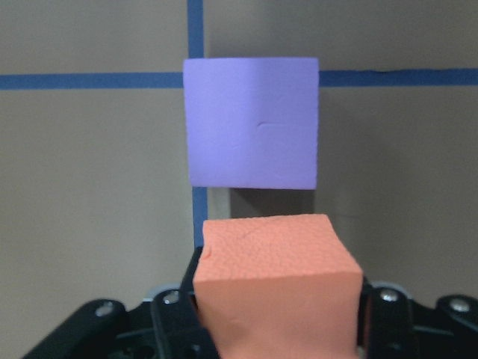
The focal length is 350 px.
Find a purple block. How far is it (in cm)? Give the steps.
Position in the image: (252, 123)
Edges: (186, 123), (317, 123)
Apparent size = 317 - 186 = 131 px
Actual size ~ 6.0 cm
Distance from the camera = focal length * actual size / apparent size = 350 * 6.0 / 131 = 16.0 cm
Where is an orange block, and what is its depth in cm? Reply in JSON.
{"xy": [278, 289], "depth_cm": 11.5}
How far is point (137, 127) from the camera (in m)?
0.23
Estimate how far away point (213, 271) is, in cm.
11.9
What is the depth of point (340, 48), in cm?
21.0
